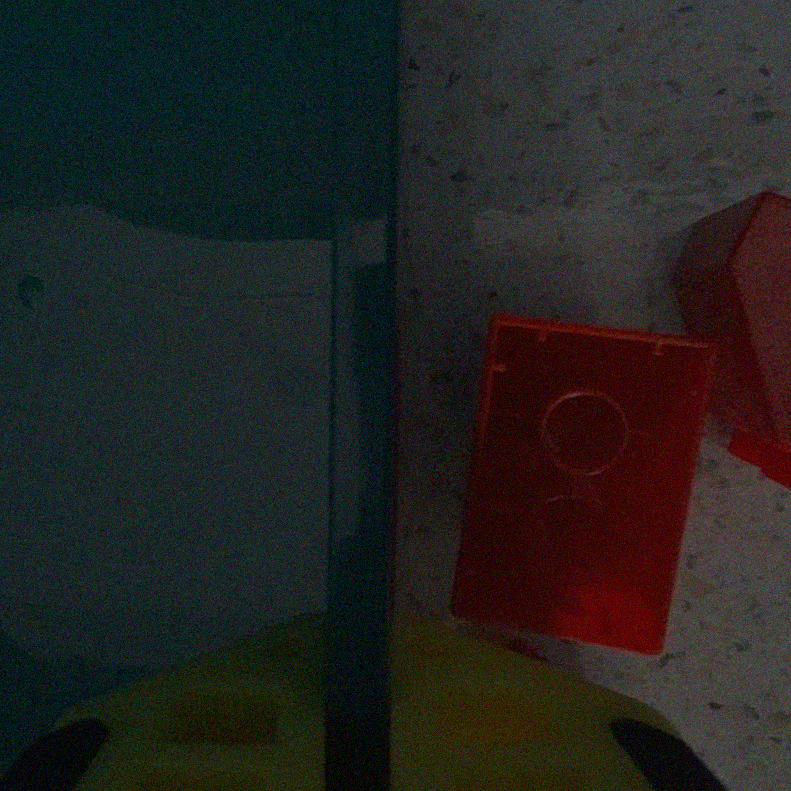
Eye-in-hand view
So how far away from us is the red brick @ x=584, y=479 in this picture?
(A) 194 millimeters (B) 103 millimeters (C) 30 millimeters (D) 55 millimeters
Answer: B
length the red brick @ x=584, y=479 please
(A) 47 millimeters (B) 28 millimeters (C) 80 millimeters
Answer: A
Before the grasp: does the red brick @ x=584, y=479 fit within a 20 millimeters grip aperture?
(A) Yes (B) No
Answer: B
